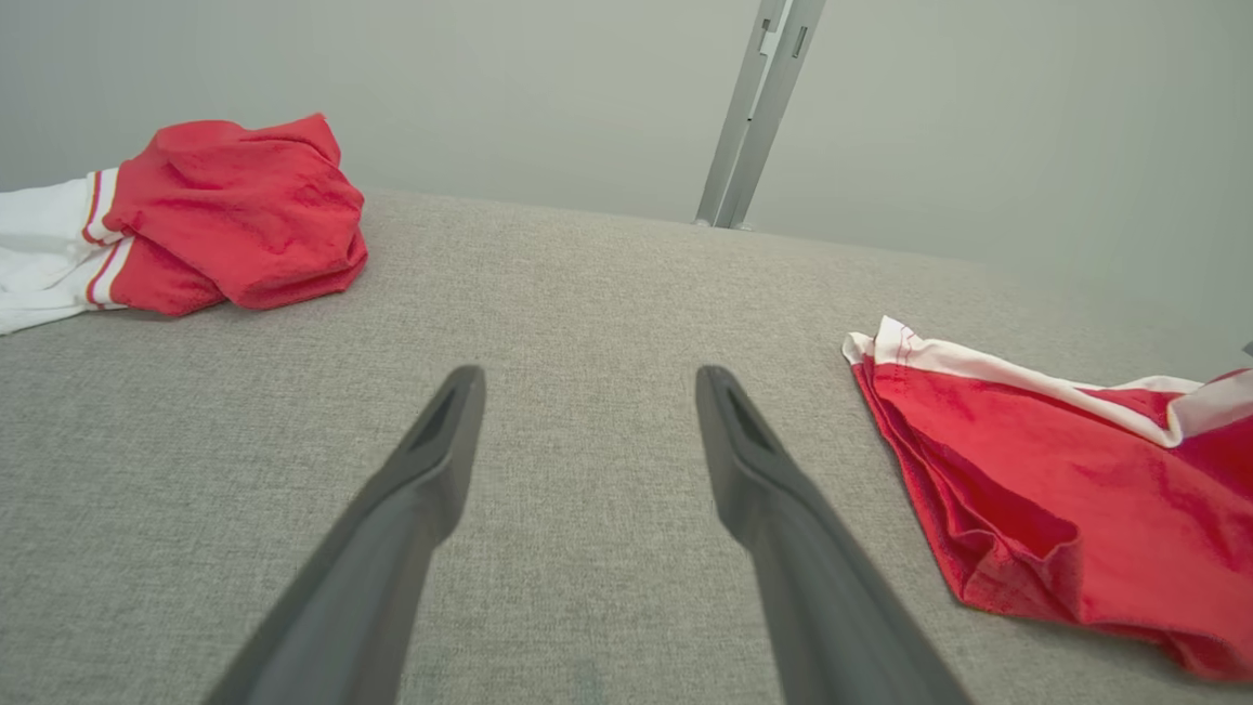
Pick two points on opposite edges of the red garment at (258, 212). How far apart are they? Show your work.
Physical size ≈ 13.2 cm
Edges: (87, 225), (362, 205)
Size in pixels = √((362 - 87)² + (225 - 205)²) = 276 px
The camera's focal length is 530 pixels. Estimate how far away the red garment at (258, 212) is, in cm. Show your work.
Depth = focal length · physical size / size in pixels = 530 · 13.2 / 276 = 25.3 cm
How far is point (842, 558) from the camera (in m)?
0.065
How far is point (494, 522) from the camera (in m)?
0.190
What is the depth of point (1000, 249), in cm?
83.9
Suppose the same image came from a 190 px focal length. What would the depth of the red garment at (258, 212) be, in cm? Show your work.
Depth = focal length · physical size / size in pixels = 190 · 13.2 / 276 = 9.1 cm
